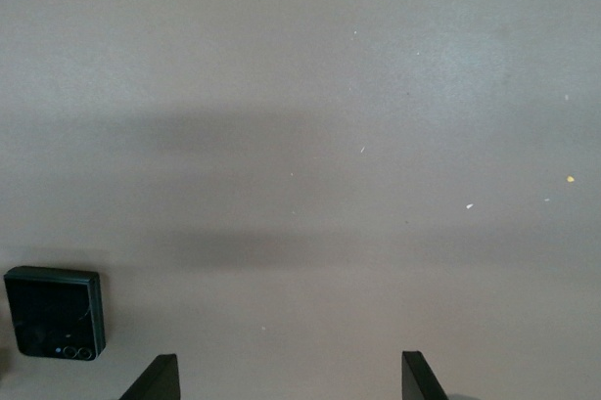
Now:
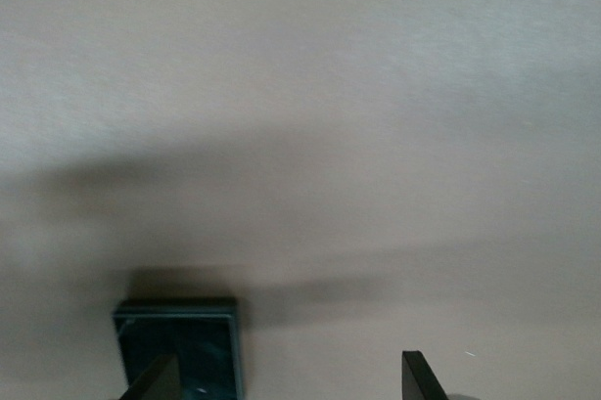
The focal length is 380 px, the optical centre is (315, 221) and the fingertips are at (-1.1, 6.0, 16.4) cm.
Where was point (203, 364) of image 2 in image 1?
[69, 316]
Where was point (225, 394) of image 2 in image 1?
[85, 339]
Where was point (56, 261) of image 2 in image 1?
out of view
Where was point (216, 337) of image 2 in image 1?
[79, 299]
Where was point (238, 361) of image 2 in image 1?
[97, 316]
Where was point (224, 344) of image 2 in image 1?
[85, 304]
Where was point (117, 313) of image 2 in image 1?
[8, 275]
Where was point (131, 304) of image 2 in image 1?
[21, 270]
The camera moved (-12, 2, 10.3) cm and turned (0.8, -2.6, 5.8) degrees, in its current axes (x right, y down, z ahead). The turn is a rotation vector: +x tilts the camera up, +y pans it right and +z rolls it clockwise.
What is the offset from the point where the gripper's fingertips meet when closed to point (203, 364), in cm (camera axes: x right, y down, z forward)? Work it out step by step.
Same point in image 1: (69, 316)
Lens distortion: small
Corrected for the turn = (69, 316) rotated by (-0.8, 2.6, -5.8) degrees = (103, 342)
Shift in x = 103 - 203 = -100 px
Pixels from centre = 103 - 315 = -212 px
Depth = (focal length * move right - pixels from centre * move ahead) / shift = (380 * (-12) - (-212) * 10.3) / (-100) = (-4560 - (-2183.6)) / (-100) = -2376.4 / (-100) = 23.8 cm
Right of the camera = (x - centre x) * depth / focal length = (203 - 315) * 23.8 / 380 = -7.0 cm
Down from the camera = (y - centre y) * depth / focal length = (364 - 221) * 23.8 / 380 = 9.0 cm
Offset = (right, down, depth) - fingertips = (-7.0, 9.0, 23.8) - (-1.1, 6.0, 16.4) = (-5.9, 3.0, 7.4) cm
Between the fingers? no
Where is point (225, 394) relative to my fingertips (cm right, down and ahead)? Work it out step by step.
Same point in image 1: (85, 339)
Lens distortion: small
Corrected for the turn = (85, 339) rotated by (-0.8, 2.6, -5.8) degrees = (120, 363)
Shift in x = 120 - 225 = -105 px
Pixels from centre = 120 - 315 = -195 px
Depth = (focal length * move right - pixels from centre * move ahead) / shift = (380 * (-12) - (-195) * 10.3) / (-105) = (-4560 - (-2008.5)) / (-105) = -2551.5 / (-105) = 24.3 cm
Right of the camera = (x - centre x) * depth / focal length = (225 - 315) * 24.3 / 380 = -5.8 cm
Down from the camera = (y - centre y) * depth / focal length = (394 - 221) * 24.3 / 380 = 11.1 cm
Offset = (right, down, depth) - fingertips = (-5.8, 11.1, 24.3) - (-1.1, 6.0, 16.4) = (-4.7, 5.1, 7.9) cm
Between the fingers? no
